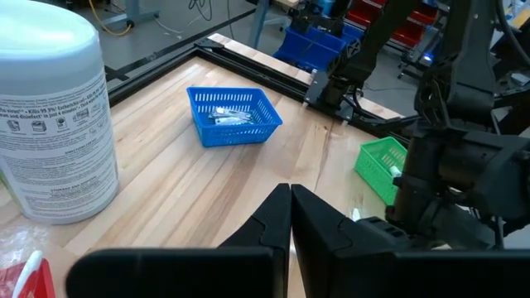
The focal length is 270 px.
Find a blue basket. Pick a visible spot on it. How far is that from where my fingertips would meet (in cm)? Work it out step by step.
Where the fingertips would meet: at (292, 198), depth ≈ 11.0 cm
Blue basket: at (245, 99), depth ≈ 55.1 cm
Forward = object depth - fingertip depth = 55.1 - 11.0 = 44.1 cm
Right of the fingertips ≈ -5.5 cm
Down from the fingertips ≈ -12.5 cm
Straight-line distance = √(forward² + right² + down²) = √(44.1² + (-5.5)² + (-12.5)²) = 46.2 cm
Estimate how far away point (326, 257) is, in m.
0.06
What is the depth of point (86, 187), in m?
0.29
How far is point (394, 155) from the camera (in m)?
0.57
